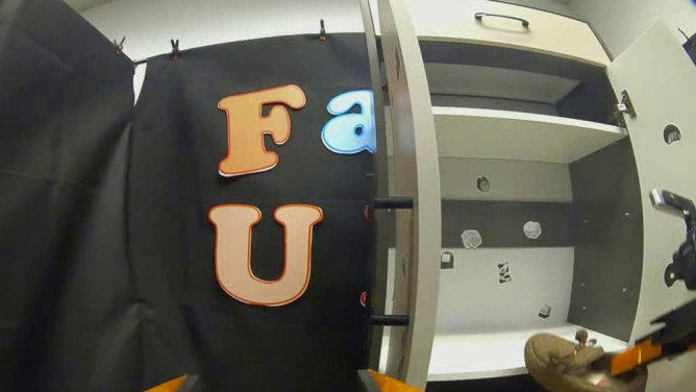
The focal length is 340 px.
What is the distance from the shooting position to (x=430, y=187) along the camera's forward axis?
0.768 ft

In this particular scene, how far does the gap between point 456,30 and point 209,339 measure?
1.08 m

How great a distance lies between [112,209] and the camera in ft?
2.83

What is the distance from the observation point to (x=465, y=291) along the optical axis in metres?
0.69

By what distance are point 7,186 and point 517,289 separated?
135.3cm

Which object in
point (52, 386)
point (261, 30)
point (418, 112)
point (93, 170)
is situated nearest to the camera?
point (418, 112)

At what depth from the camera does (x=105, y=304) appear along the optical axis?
30.06 inches

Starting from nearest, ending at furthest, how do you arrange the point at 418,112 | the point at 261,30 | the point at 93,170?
1. the point at 418,112
2. the point at 93,170
3. the point at 261,30

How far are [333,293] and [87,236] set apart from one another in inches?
31.09

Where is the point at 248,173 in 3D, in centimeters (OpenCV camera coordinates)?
(-28.3, -7.6, 92.7)

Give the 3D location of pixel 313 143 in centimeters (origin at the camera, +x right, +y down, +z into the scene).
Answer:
(-9.7, -17.5, 95.8)

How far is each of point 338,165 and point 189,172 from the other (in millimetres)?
448

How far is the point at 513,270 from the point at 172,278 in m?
0.93

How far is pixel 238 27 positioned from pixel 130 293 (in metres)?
1.23

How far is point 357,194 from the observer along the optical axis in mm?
947

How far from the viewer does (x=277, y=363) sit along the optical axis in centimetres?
83.6

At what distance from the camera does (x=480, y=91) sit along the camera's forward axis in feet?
2.61

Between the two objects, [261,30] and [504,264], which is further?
[261,30]

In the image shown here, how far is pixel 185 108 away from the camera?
957 mm

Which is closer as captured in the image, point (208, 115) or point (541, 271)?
point (541, 271)

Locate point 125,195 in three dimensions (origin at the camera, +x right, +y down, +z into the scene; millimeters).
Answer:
(-713, -17, 907)

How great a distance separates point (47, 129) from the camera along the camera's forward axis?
2.279ft

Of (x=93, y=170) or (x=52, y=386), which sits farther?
(x=93, y=170)
